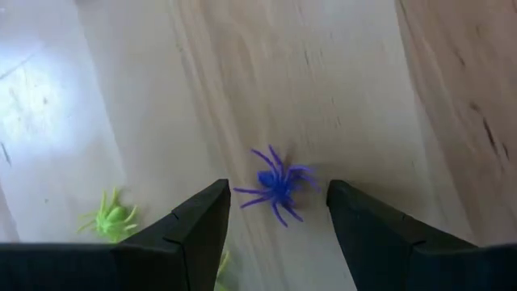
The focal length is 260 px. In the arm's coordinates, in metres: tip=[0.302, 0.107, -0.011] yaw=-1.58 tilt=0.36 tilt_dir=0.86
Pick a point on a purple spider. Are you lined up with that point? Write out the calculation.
Purple spider: at (279, 180)
Where the gripper would land: (284, 193)
Gap right in the image ≈ -0.002 m
Gap up in the image ≈ 0.005 m
Image right, in the arm's axes = (cos(yaw), sin(yaw)) = (cos(-1.58), sin(-1.58)) = (-0.009, -1.000)
Image up, in the arm's axes = (-sin(yaw), cos(yaw)) = (1.000, -0.009)
Move = gap right * image right + gap up * image up = -0.002 * (-0.009, -1.000) + 0.005 * (1.000, -0.009) = (0.005, 0.002) m
Goal = tip + move = (0.302, 0.107) + (0.005, 0.002) = (0.307, 0.109) m
Distance to move = sqrt(0.005^2 + 0.002^2) = 0.005 m
Lined up (within 0.02 m)? 0.005 < 0.02, so yes
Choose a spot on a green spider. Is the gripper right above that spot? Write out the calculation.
Green spider: at (114, 229)
Where the gripper would land: (284, 193)
Gap right in the image ≈ -0.087 m
Gap up in the image ≈ -0.025 m
Image right, in the arm's axes = (cos(yaw), sin(yaw)) = (cos(-1.58), sin(-1.58)) = (-0.009, -1.000)
Image up, in the arm's axes = (-sin(yaw), cos(yaw)) = (1.000, -0.009)
Move = gap right * image right + gap up * image up = -0.087 * (-0.009, -1.000) + (-0.025) * (1.000, -0.009) = (-0.024, 0.087) m
Goal = tip + move = (0.302, 0.107) + (-0.024, 0.087) = (0.278, 0.194) m
Distance to move = sqrt((-0.024)^2 + 0.087^2) = 0.090 m
Lined up (within 0.02 m)? 0.090 >= 0.02, so no
